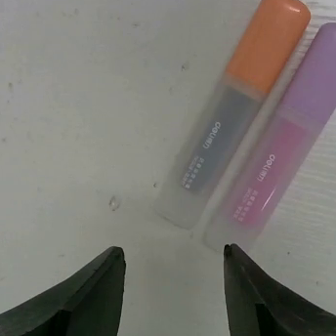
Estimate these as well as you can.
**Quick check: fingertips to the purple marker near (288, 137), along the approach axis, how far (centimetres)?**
Around 5.5 centimetres forward.

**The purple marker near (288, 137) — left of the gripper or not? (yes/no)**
No.

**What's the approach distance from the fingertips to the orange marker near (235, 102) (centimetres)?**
About 7.1 centimetres.

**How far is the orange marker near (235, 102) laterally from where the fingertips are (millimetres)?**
Maybe 28 millimetres right.

